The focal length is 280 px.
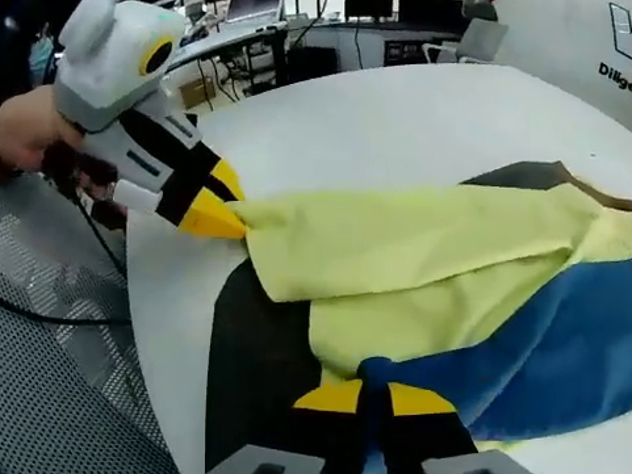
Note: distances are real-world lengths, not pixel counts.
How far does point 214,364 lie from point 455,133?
338 millimetres

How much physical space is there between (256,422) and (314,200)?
0.487ft

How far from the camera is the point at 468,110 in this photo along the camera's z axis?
1.133 feet

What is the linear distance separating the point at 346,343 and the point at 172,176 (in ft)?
0.473

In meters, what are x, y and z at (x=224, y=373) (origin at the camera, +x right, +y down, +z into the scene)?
(-0.054, 0.073, 0.135)

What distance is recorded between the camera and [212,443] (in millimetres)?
108

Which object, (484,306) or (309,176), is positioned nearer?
(484,306)

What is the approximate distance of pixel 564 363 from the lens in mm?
98

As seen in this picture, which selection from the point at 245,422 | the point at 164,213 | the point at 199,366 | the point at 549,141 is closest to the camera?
the point at 245,422

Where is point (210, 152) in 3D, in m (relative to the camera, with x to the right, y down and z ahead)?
(-0.081, -0.063, 0.193)

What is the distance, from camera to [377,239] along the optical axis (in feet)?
0.553

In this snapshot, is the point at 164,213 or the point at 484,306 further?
the point at 164,213

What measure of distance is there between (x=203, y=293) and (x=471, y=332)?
16.8cm

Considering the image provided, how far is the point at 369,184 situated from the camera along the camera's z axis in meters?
0.231

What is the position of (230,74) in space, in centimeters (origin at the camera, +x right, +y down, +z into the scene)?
(-138.9, -243.3, 353.6)

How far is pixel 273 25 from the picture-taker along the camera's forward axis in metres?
0.424

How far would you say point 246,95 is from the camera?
9.294 feet

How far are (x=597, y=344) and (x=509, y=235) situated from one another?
0.336 ft

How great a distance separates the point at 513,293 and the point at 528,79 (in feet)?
2.954

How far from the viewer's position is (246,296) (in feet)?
0.551

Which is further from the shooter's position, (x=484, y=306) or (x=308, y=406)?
(x=484, y=306)

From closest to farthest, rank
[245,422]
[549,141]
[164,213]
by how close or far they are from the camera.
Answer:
[245,422] → [164,213] → [549,141]

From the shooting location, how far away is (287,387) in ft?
0.412
